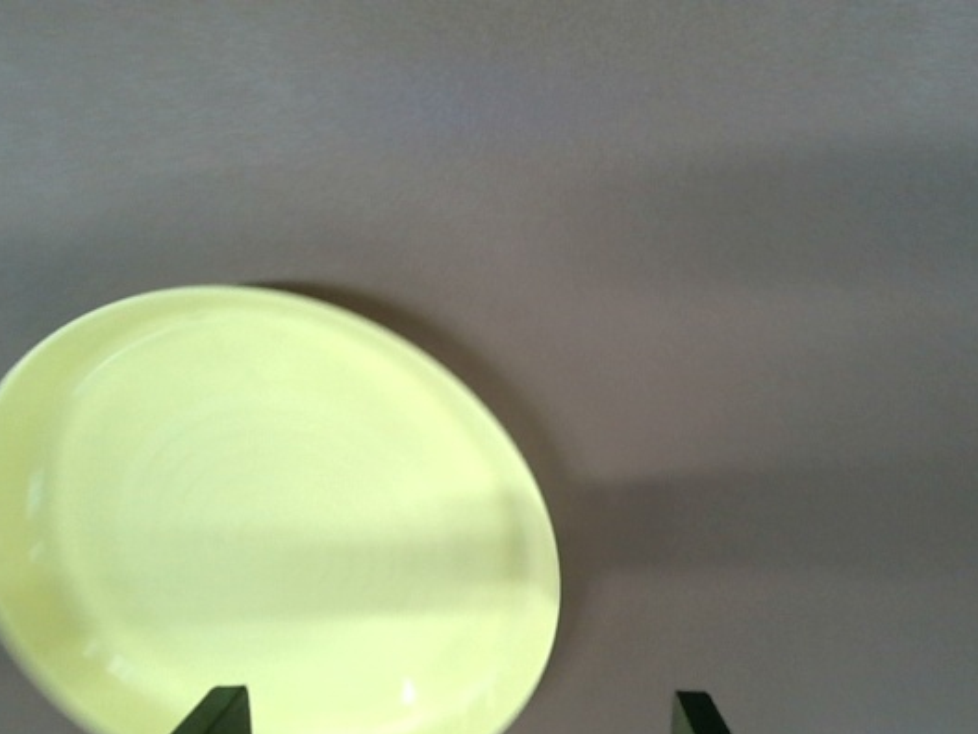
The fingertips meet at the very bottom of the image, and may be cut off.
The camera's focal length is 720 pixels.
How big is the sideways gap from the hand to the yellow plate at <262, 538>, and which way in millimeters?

Left by 71 millimeters.

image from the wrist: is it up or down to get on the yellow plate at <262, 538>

Up.

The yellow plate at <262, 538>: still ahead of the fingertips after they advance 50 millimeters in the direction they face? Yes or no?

Yes.

